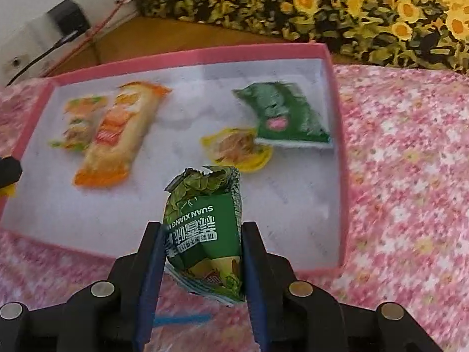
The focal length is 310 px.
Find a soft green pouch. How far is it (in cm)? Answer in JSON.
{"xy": [206, 242], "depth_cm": 10.5}
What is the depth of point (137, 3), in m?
0.43
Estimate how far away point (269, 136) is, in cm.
19.0
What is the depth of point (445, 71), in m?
0.20
